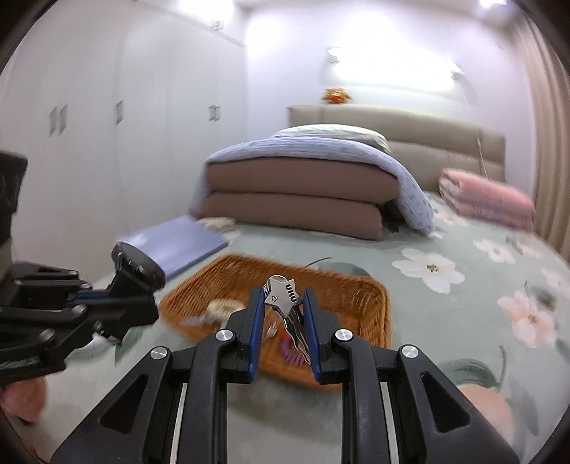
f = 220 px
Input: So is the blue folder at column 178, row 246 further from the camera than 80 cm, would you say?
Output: no
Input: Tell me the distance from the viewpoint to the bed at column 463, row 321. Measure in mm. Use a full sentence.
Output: The bed at column 463, row 321 has a depth from the camera of 265 mm.
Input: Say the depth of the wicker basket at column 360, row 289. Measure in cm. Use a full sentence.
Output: Relative to the camera, the wicker basket at column 360, row 289 sits at a depth of 30.7 cm.
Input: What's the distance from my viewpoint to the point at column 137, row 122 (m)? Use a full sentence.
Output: The point at column 137, row 122 has a depth from the camera of 0.929 m.
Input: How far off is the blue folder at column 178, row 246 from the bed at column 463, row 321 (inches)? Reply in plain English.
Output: Straight-line distance, the bed at column 463, row 321 to the blue folder at column 178, row 246: 24.6 in.
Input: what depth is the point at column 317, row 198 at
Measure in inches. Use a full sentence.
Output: The distance from the camera to the point at column 317, row 198 is 24.9 in.
